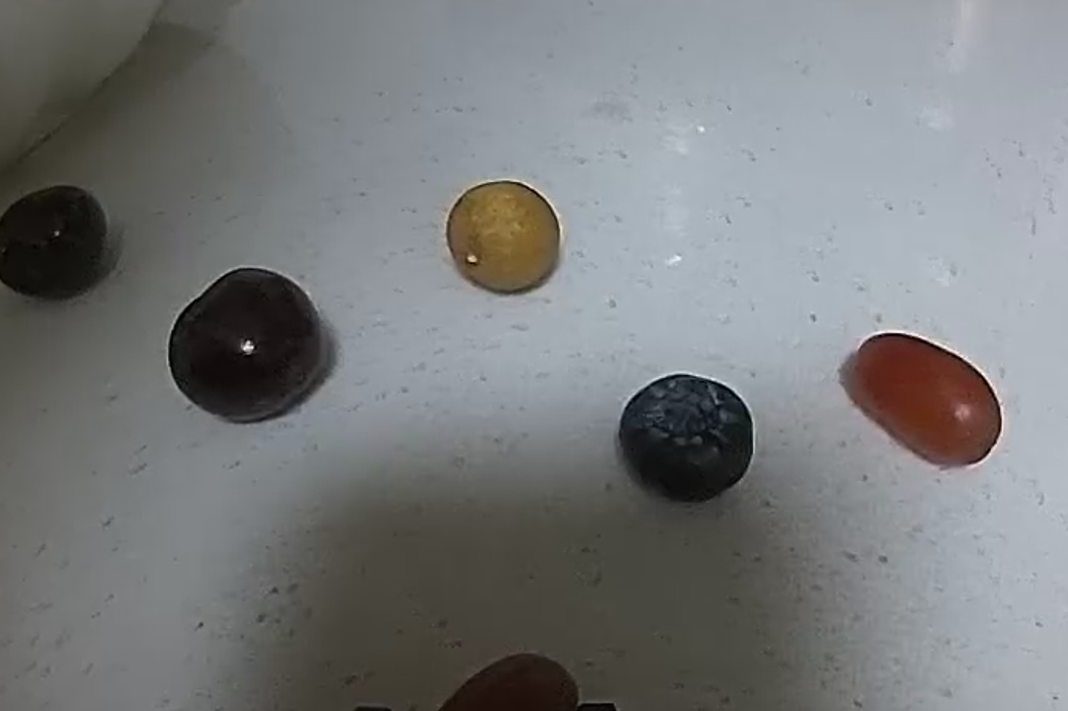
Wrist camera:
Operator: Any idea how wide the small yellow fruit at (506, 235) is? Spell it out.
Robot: one inch
